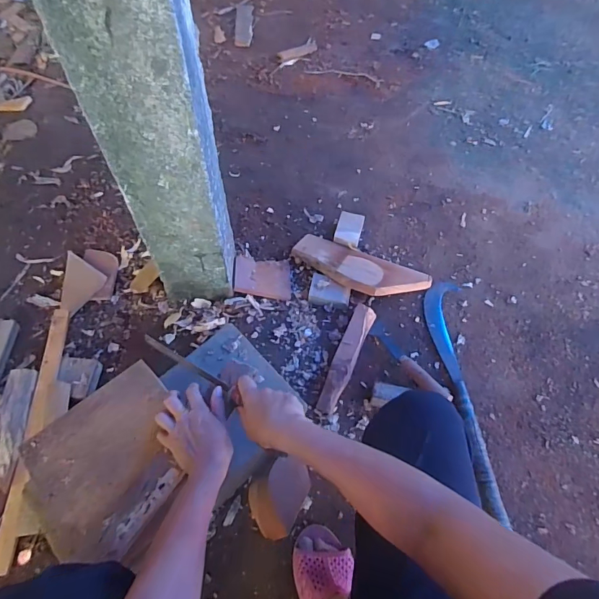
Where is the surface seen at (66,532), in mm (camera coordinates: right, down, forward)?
(-336, 336, 599)

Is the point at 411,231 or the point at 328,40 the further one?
the point at 328,40

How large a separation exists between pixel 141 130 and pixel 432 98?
1.270 metres

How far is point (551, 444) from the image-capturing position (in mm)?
896

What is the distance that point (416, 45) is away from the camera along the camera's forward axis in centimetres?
170.6

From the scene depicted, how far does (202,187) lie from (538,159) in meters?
1.207

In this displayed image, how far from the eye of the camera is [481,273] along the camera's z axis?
1.118 meters

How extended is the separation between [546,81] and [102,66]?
5.644ft

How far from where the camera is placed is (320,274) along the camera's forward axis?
106.4 cm

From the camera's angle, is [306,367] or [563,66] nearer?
[306,367]

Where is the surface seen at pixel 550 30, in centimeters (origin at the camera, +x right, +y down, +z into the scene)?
(110.2, -118.2, 183.2)

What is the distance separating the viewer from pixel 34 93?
4.892 ft

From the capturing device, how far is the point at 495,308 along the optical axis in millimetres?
1067

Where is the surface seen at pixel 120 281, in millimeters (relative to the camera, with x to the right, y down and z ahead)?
(-465, -48, 1081)

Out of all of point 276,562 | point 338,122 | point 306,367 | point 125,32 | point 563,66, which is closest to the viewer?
point 125,32

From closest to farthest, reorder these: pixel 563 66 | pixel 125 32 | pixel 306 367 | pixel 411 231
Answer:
pixel 125 32, pixel 306 367, pixel 411 231, pixel 563 66

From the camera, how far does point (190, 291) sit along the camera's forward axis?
996 mm

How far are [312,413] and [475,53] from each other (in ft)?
5.343

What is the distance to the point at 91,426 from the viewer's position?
2.206ft

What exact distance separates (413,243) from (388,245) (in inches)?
2.83

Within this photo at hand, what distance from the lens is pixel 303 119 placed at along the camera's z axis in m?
1.466

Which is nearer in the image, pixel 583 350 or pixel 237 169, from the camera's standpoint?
pixel 583 350

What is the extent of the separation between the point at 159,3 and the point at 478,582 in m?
0.642
